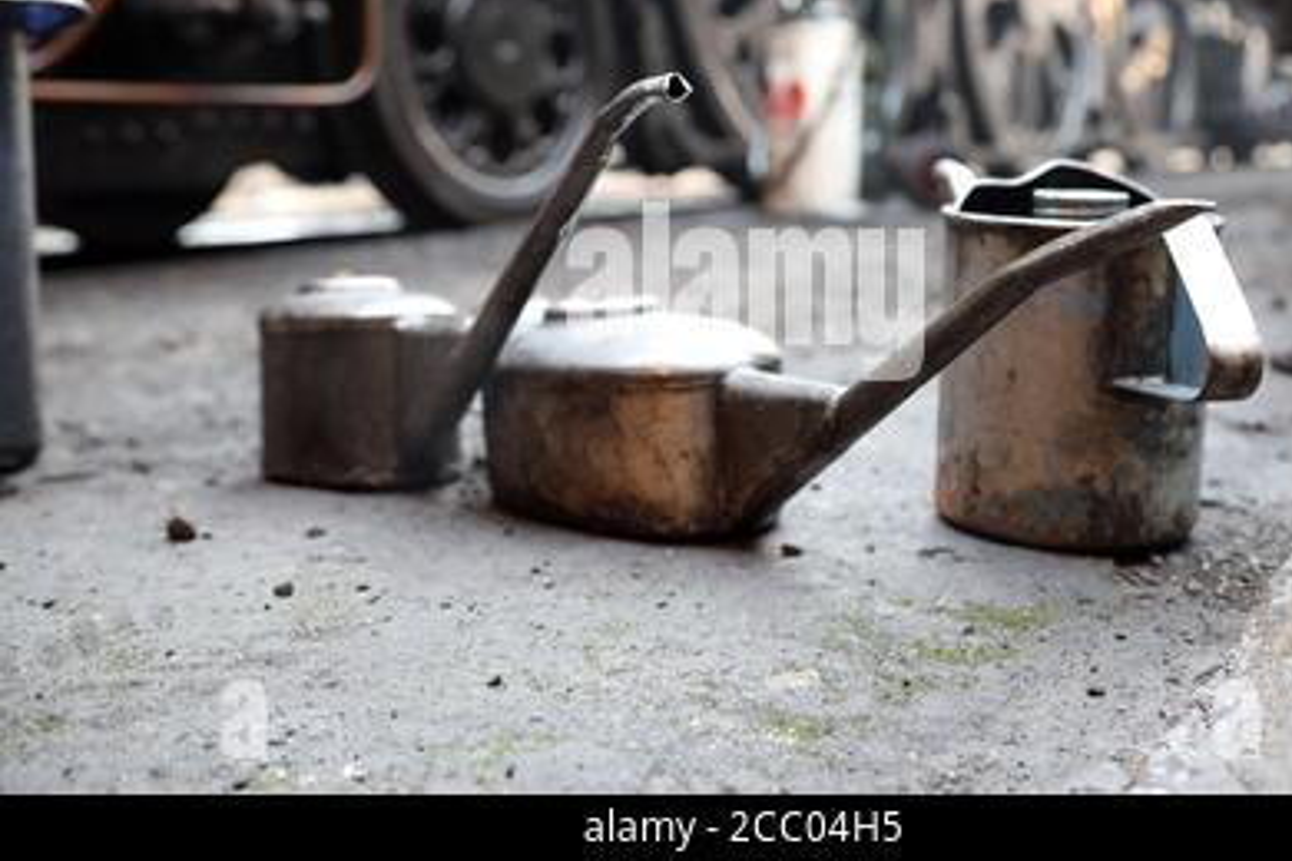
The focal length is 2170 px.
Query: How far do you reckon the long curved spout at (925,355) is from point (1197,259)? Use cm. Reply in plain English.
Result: I get 12.5 cm.
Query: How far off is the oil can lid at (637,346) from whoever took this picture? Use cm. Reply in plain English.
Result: The camera is 102.9 cm from the oil can lid at (637,346).
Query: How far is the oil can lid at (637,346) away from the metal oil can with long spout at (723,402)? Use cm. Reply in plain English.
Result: It's about 4.9 cm.
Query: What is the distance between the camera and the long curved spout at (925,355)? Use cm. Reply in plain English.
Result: 94.7 cm, roughly.
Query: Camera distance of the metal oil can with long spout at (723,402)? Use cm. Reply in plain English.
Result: 102.2 cm or so.
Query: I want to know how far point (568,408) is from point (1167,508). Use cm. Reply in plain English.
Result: About 28.7 cm, straight-line.
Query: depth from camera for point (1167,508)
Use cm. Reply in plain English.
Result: Close to 102.2 cm.
